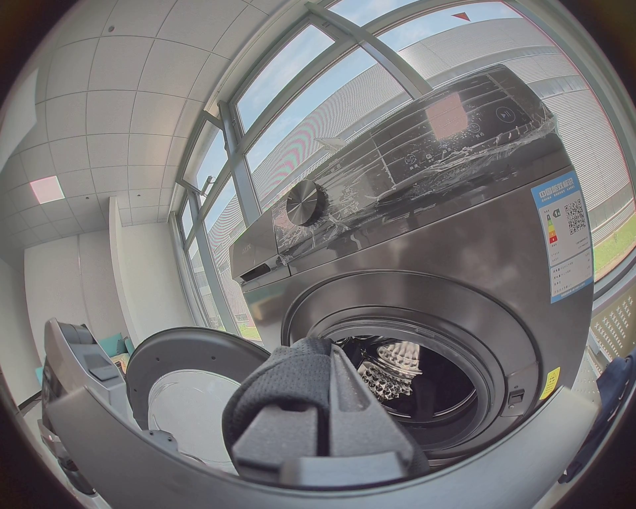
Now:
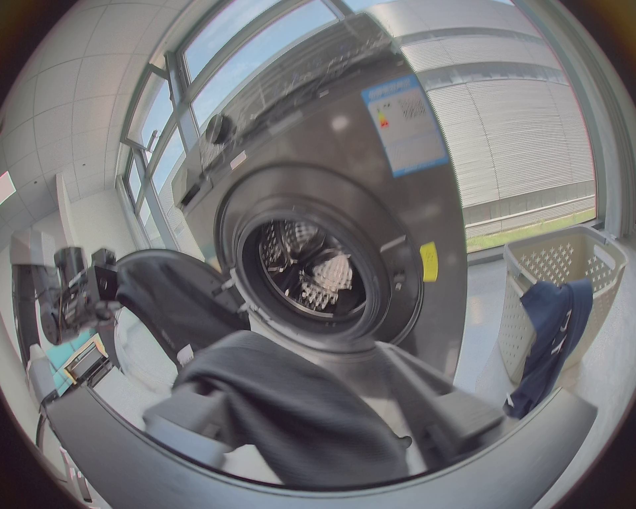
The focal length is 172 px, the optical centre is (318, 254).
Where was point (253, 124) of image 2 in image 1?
[371, 209]
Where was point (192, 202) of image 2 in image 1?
[257, 281]
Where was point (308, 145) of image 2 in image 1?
[457, 255]
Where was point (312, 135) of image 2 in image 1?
[466, 241]
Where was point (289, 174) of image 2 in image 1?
[419, 286]
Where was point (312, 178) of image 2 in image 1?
[453, 297]
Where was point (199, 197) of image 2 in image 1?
[267, 280]
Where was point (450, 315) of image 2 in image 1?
out of view
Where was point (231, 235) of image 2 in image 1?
[306, 330]
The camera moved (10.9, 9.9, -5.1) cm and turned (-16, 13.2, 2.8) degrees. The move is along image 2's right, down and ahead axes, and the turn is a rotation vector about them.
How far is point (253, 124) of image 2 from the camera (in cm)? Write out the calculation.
In image 1: (371, 209)
Lens distortion: too large to triangulate
Depth by eye ≈ 20.8 cm
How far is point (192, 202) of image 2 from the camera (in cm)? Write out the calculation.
In image 1: (257, 281)
Lens distortion: too large to triangulate
Depth by eye ≈ 35.5 cm
